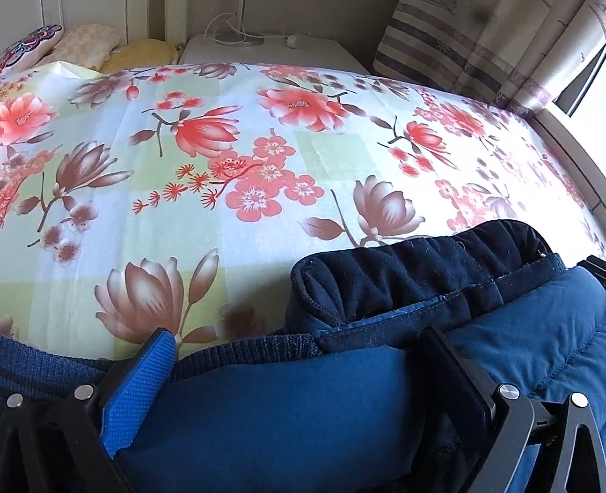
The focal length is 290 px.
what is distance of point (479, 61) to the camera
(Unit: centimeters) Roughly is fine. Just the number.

48

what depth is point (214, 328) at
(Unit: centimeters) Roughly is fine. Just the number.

12

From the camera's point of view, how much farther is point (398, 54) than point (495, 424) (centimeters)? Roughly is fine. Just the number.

59

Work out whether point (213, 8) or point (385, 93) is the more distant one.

point (213, 8)

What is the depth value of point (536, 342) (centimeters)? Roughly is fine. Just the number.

10

